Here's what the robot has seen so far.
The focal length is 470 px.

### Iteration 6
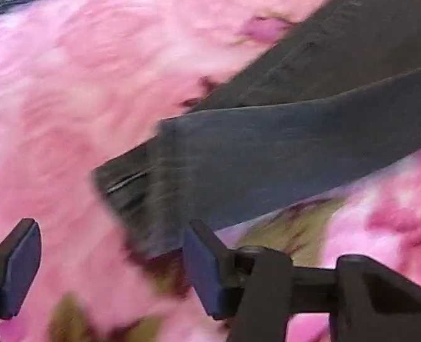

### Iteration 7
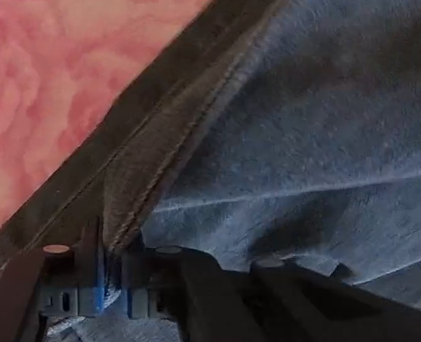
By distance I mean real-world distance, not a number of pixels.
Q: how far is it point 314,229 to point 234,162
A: Around 0.043 meters.
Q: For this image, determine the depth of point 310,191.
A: Around 0.168 meters.
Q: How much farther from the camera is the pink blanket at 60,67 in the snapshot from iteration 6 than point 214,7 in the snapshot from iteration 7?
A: 0.147 meters.
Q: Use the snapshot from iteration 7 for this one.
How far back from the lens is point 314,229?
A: Around 0.177 meters.
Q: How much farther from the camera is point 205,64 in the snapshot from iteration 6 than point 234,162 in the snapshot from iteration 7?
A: 0.125 meters.
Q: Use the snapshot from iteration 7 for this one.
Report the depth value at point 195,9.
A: Around 0.180 meters.
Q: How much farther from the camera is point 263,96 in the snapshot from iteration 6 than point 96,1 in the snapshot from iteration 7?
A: 0.073 meters.
